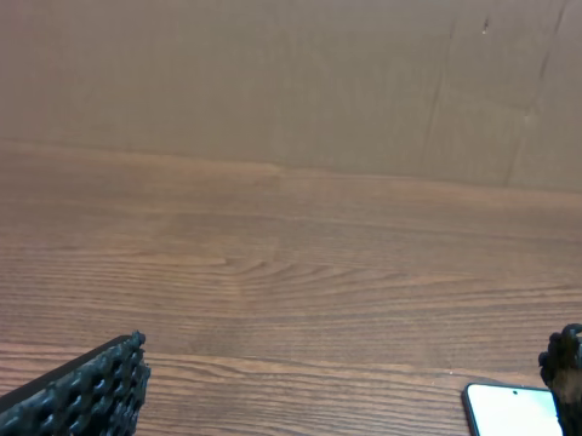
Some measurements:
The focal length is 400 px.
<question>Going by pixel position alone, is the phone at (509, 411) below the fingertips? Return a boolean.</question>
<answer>True</answer>
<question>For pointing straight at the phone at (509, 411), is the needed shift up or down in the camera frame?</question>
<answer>down</answer>
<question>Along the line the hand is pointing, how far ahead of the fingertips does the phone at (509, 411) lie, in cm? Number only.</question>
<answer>11.6</answer>
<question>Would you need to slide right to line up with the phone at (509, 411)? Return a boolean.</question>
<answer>True</answer>
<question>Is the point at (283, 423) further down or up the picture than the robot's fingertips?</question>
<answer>Down</answer>
